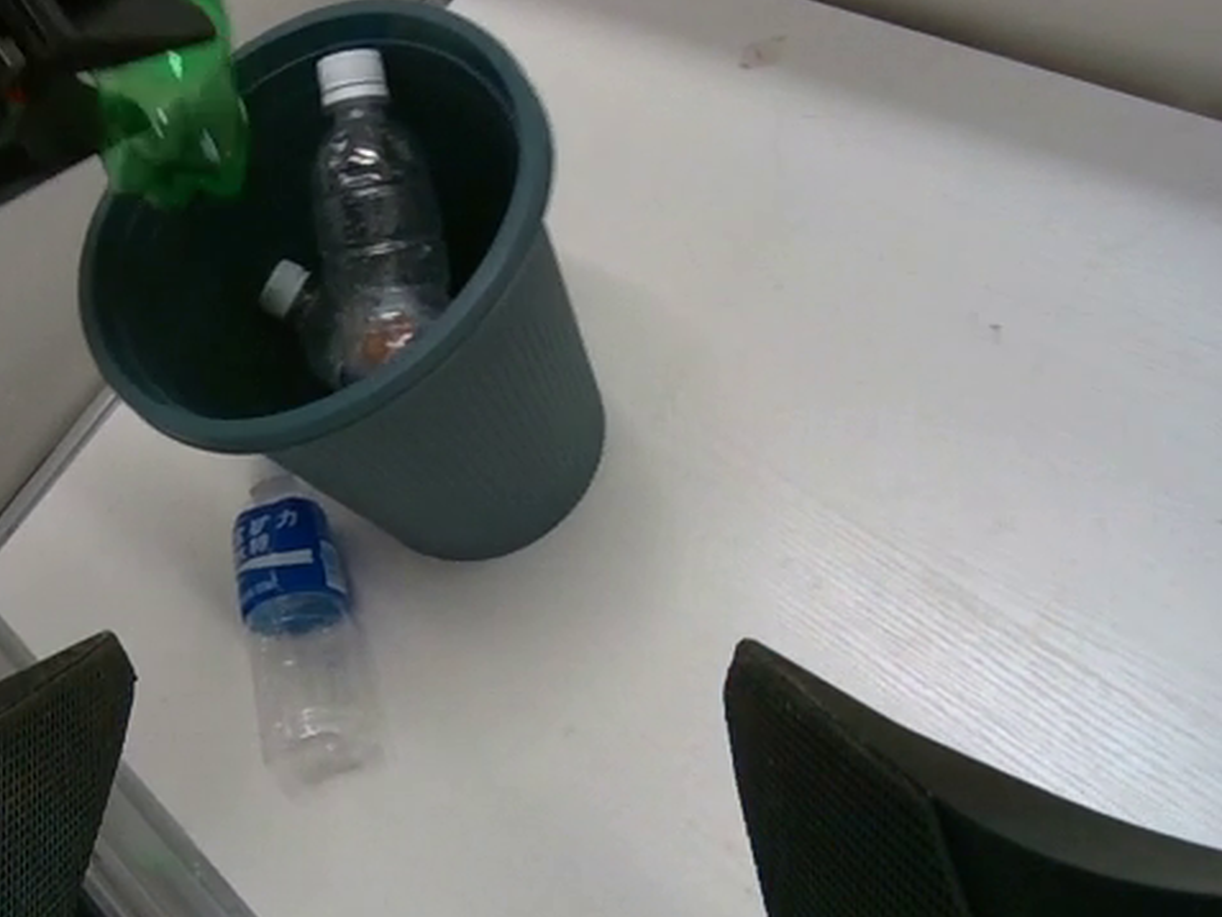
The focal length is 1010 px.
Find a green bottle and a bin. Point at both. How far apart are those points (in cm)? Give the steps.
Green bottle: at (172, 111), depth ≈ 42.3 cm
Bin: at (462, 449), depth ≈ 47.7 cm
Gap across the image ≈ 18.5 cm
Depth gap = 47.7 − 42.3 = 5.4 cm
Total distance = √(gap across the image² + depth gap²) = √(18.5² + 5.4²) = 19.3 cm
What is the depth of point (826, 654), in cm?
53.3
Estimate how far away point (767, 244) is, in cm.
63.3
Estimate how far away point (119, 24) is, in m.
0.346
